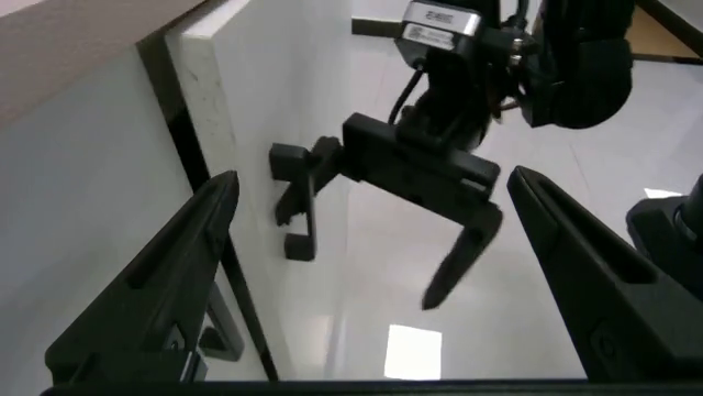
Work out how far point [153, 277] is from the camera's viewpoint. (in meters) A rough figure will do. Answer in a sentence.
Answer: I'd say 0.08 m.
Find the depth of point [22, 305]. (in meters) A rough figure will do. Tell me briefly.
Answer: About 0.11 m.
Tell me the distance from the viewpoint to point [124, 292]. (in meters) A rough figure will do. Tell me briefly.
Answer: Approximately 0.08 m.
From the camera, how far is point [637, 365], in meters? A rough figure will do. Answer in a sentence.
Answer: Point [637, 365] sits about 0.07 m away.
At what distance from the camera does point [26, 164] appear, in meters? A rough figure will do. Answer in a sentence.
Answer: It's about 0.10 m away.
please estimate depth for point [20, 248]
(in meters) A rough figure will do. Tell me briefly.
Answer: Somewhere near 0.10 m.
